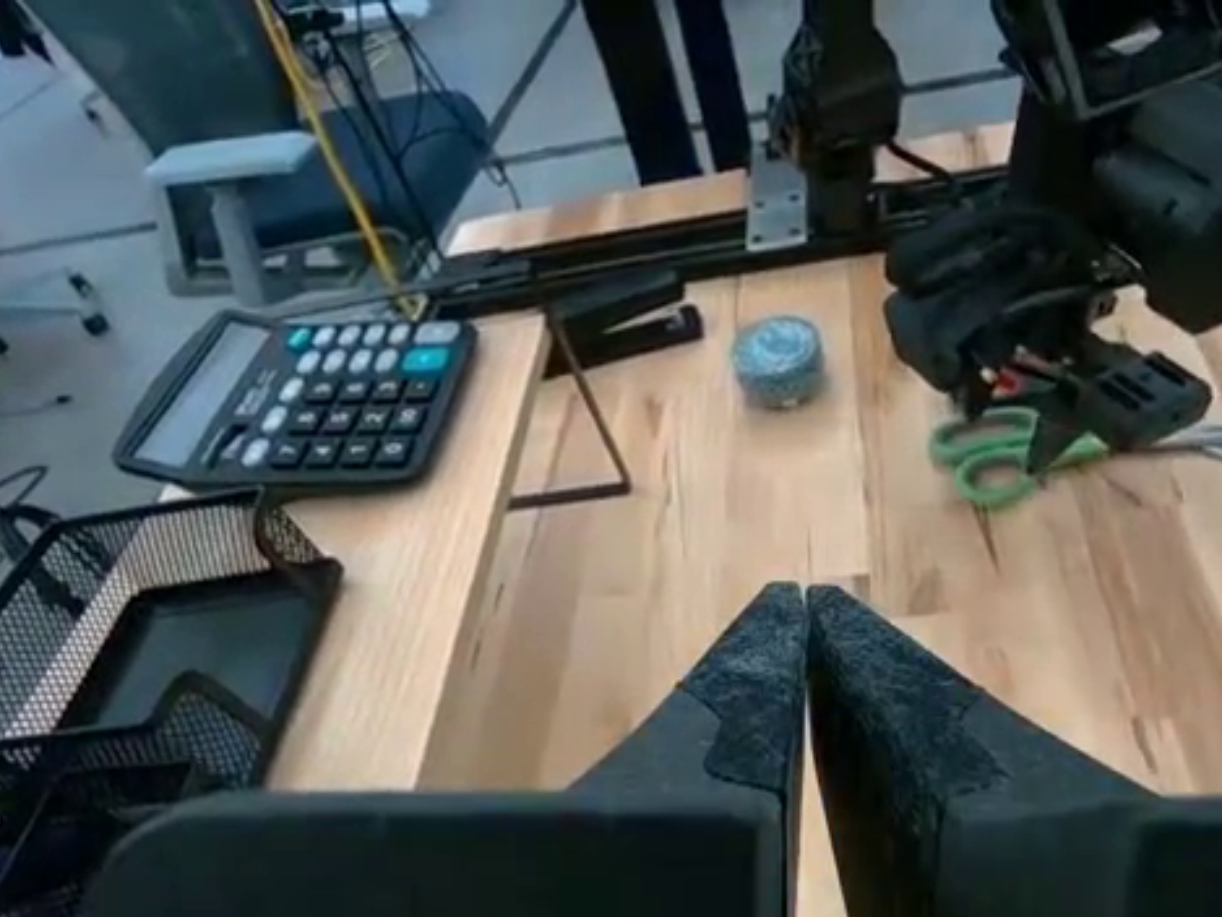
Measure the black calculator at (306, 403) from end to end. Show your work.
Real size ≈ 15.1 cm
Opposite edges: (147, 396), (451, 411)
Size in pixels = √((451 - 147)² + (411 - 396)²) = 304 px
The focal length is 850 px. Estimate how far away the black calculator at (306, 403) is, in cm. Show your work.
Depth = focal length · real size / size in pixels = 850 · 15.1 / 304 = 42.2 cm
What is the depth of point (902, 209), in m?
0.701
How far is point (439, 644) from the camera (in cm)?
33.1
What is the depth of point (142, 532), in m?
0.401
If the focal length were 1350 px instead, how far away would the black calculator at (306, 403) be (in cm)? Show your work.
Depth = focal length · real size / size in pixels = 1350 · 15.1 / 304 = 67.1 cm
